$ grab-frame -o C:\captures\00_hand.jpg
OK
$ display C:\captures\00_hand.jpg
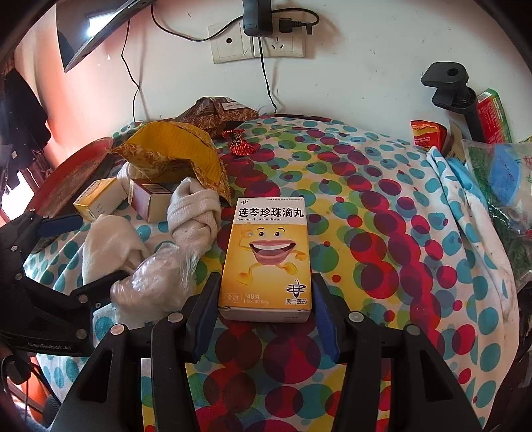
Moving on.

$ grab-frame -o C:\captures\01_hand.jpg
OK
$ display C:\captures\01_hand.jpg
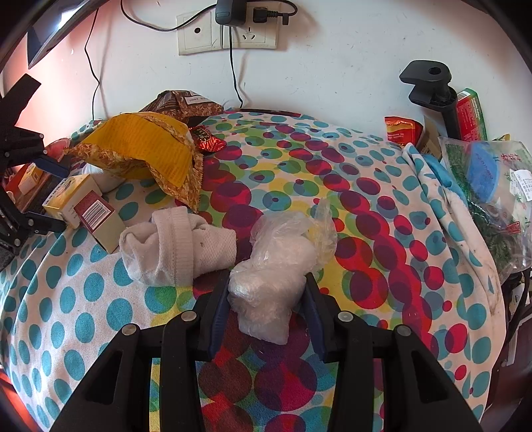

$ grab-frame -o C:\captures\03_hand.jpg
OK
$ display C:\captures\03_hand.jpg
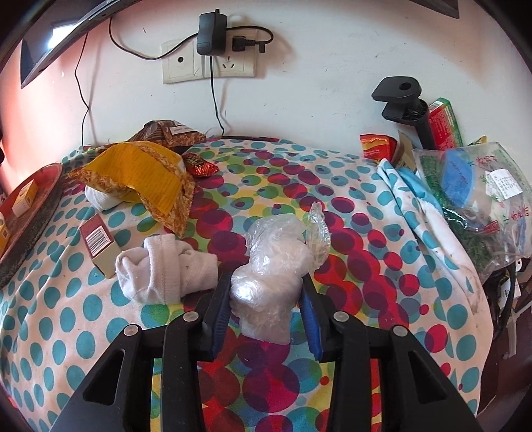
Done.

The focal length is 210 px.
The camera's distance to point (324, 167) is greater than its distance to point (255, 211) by 74 mm.
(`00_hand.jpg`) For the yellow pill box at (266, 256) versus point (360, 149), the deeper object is point (360, 149).
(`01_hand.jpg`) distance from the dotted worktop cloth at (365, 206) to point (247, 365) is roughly 162 mm
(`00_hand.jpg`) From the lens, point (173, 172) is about 176 mm away.
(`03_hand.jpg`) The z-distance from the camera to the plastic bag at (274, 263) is 105 mm.
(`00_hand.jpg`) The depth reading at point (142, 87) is 361 mm.
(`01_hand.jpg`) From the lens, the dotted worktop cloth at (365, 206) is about 175 mm away.
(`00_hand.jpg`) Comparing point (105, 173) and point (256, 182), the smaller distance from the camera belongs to point (256, 182).
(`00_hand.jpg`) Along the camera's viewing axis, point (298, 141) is 263 mm out.
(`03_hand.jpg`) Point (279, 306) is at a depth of 97 mm.
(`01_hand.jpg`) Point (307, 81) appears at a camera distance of 254 mm.
